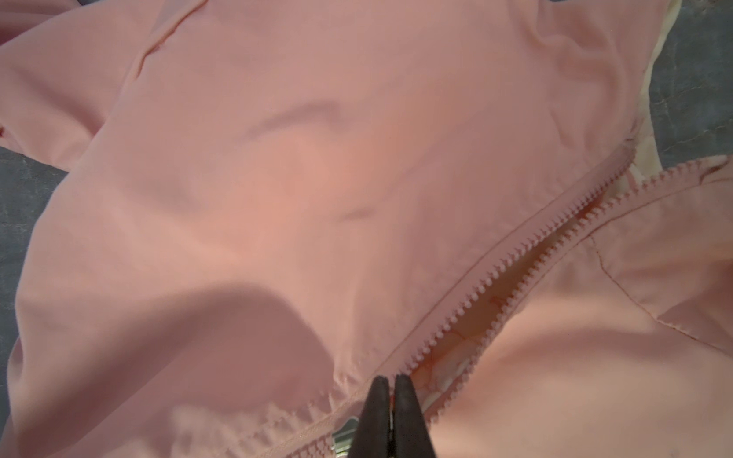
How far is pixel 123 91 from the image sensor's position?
0.582 ft

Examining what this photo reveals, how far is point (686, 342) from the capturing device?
0.365 feet

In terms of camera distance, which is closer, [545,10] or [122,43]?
[545,10]

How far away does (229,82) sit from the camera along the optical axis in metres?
0.163

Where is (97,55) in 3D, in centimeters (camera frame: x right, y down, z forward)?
(-15.9, -9.7, 18.8)

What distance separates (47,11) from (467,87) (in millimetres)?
317

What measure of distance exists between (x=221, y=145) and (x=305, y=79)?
2.15 inches

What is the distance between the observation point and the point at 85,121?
0.192m

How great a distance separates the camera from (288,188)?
157 mm

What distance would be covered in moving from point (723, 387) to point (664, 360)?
0.067 ft

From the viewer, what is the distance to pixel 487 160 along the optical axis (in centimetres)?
13.6

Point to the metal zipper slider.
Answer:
(344, 434)

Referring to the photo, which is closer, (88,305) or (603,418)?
(603,418)

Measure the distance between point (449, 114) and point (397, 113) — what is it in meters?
0.026

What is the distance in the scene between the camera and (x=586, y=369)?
0.119 meters

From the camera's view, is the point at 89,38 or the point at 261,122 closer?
the point at 261,122

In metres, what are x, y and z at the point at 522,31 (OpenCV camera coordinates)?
(0.077, -0.091, 0.139)

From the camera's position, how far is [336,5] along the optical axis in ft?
0.513
